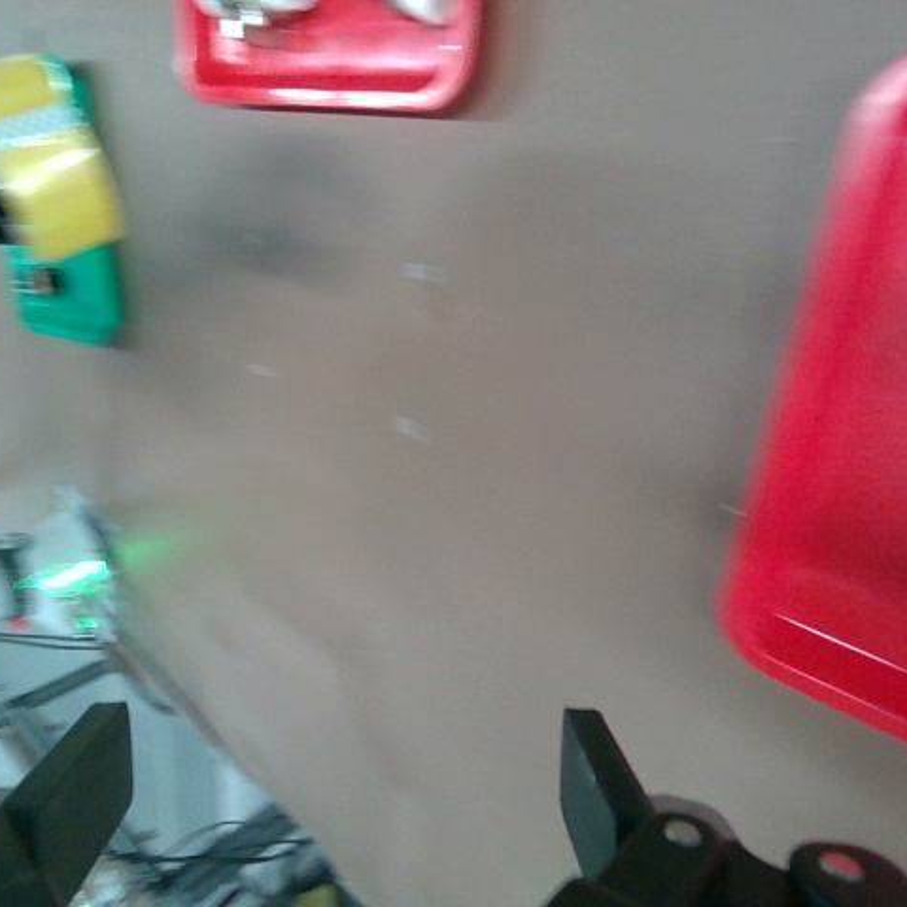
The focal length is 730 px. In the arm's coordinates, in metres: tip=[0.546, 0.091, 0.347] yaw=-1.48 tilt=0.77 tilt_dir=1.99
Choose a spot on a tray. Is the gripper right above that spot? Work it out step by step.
Tray: at (864, 575)
Going straight down, the gripper lands at: (779, 415)
Offset right in the image ≈ 0.050 m
Offset up in the image ≈ -0.090 m
Image right, in the arm's axes = (cos(yaw), sin(yaw)) = (cos(-1.48), sin(-1.48)) = (0.091, -0.996)
Image up, in the arm's axes = (-sin(yaw), cos(yaw)) = (0.996, 0.091)
Move = offset right * image right + offset up * image up = 0.050 * (0.091, -0.996) + (-0.090) * (0.996, 0.091) = (-0.085, -0.058) m
New position = tip + move = (0.546, 0.091) + (-0.085, -0.058) = (0.461, 0.033) m
Length of the move = sqrt((-0.085)^2 + (-0.058)^2) = 0.103 m
Lined up (within 0.02 m)? 0.103 >= 0.02, so no
